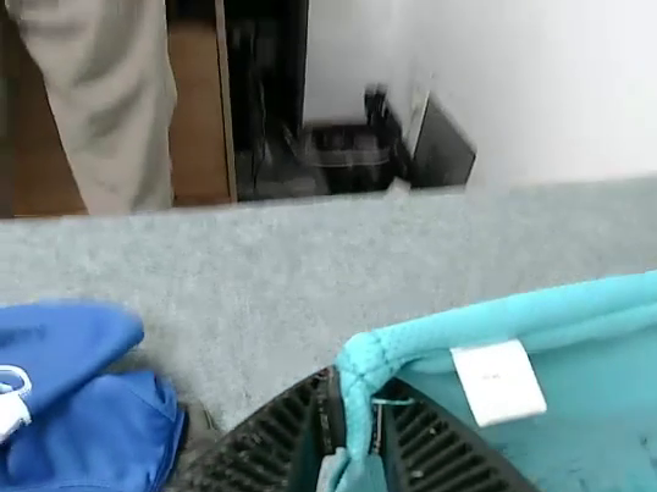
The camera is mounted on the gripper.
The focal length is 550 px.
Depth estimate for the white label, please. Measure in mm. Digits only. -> 128
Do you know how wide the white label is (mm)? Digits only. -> 17
